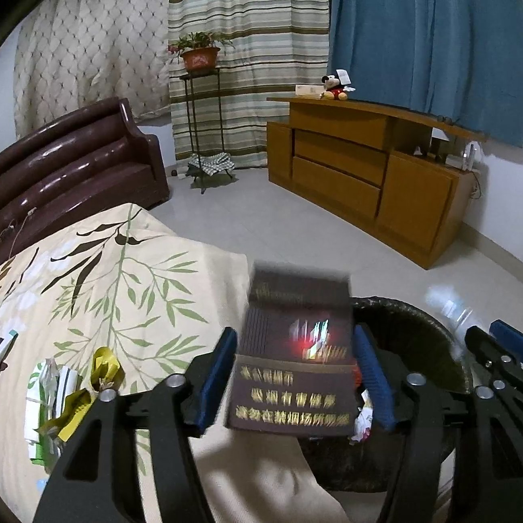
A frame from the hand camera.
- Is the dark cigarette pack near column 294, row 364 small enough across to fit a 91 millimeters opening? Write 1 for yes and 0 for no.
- 1
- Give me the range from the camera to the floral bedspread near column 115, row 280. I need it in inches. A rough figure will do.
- Roughly 8 inches
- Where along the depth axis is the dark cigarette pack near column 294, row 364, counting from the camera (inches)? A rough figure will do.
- Roughly 4 inches
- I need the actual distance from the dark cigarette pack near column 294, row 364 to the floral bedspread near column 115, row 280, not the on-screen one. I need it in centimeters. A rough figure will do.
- Roughly 21 centimeters
